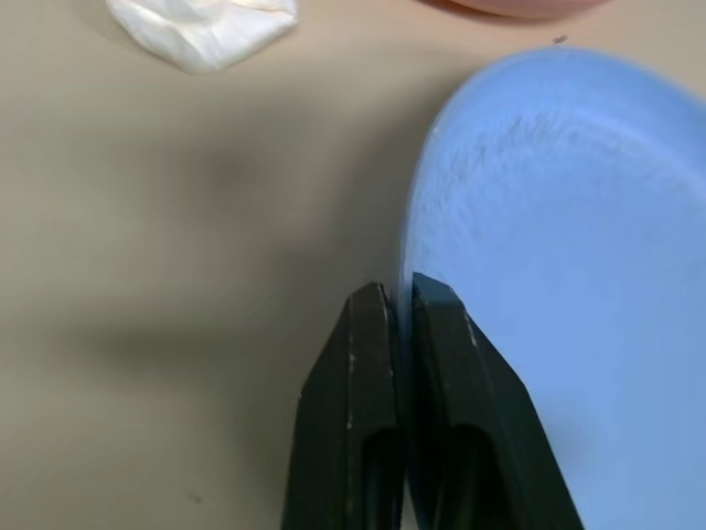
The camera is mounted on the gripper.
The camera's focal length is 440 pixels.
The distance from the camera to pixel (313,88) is 161mm.
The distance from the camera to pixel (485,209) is 132mm.
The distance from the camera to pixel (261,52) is 160mm.
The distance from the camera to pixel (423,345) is 72mm.
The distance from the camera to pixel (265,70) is 159mm.
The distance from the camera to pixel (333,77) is 163mm.
